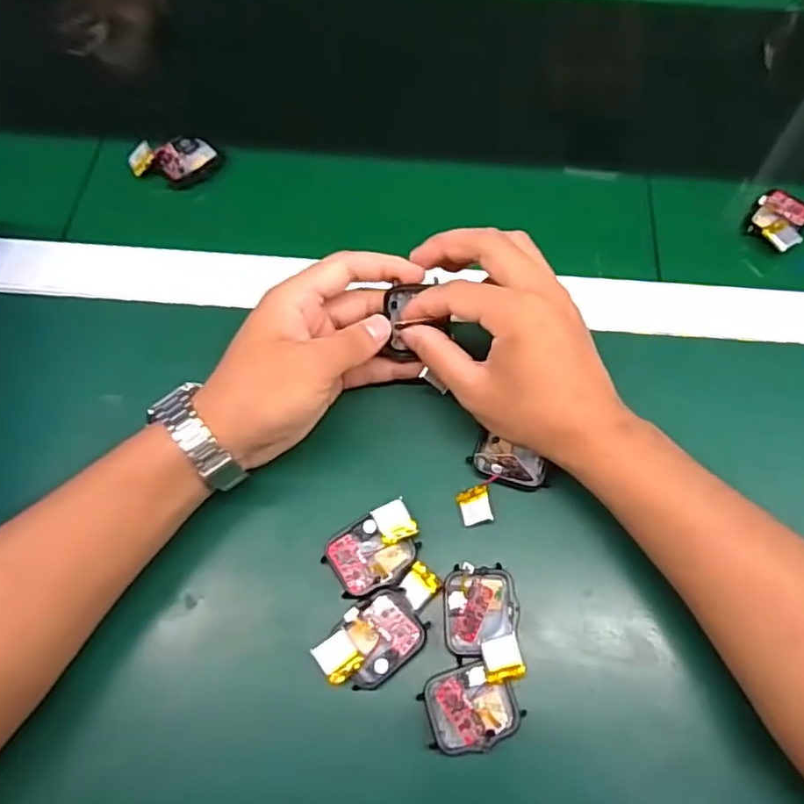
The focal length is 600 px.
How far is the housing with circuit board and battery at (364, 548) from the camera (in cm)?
32.8
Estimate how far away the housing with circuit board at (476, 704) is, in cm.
29.8
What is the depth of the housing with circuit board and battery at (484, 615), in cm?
31.0
